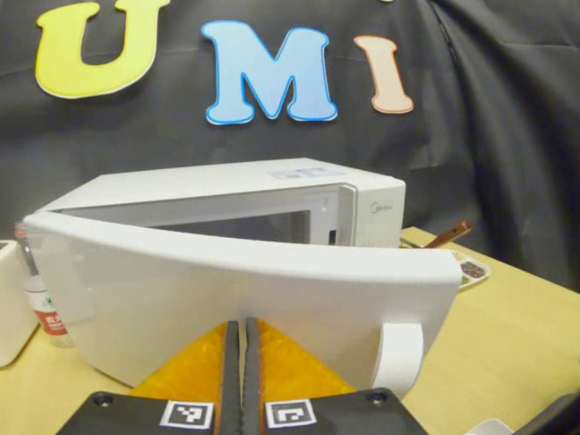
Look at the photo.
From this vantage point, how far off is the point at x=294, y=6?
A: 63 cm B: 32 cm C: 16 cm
A
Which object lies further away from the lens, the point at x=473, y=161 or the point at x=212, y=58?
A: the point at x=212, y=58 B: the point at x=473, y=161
B
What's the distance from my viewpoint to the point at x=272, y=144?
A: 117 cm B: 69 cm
B
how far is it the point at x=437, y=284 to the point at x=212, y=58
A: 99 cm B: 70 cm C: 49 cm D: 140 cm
B
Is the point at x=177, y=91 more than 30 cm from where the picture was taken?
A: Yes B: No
A
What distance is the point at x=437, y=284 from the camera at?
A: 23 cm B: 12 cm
B
